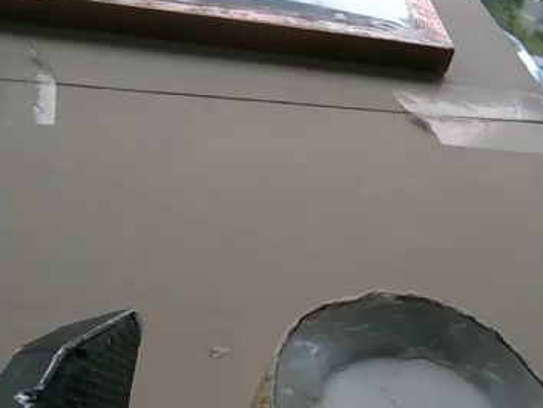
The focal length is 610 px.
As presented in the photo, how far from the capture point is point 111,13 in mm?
325

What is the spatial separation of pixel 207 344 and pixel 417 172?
0.455 ft

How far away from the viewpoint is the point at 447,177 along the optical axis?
11.07 inches

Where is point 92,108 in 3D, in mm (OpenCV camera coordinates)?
(-79, -42, 278)

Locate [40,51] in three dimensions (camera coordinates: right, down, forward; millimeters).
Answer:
(-111, -73, 305)

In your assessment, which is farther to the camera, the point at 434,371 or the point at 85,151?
the point at 85,151

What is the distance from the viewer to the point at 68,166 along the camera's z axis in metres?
0.247

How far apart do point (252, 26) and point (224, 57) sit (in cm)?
2.4

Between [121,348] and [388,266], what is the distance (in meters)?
0.153

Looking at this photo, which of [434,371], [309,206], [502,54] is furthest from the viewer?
[502,54]

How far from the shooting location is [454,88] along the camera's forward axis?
344mm

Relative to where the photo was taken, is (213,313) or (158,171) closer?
(213,313)

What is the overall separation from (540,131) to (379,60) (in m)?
0.098

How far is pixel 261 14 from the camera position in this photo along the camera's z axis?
33.9 centimetres

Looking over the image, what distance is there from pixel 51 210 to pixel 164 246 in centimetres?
4.5

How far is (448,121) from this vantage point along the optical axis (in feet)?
1.041

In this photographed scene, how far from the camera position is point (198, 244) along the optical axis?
224 millimetres

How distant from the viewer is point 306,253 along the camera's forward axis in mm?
229

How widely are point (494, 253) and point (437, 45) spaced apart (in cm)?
15.4

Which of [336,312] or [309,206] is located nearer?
[336,312]

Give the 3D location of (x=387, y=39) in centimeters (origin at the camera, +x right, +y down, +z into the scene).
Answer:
(6.5, -9.2, 34.7)

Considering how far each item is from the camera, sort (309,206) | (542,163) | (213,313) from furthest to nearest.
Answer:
(542,163)
(309,206)
(213,313)

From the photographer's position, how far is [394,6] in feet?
1.237
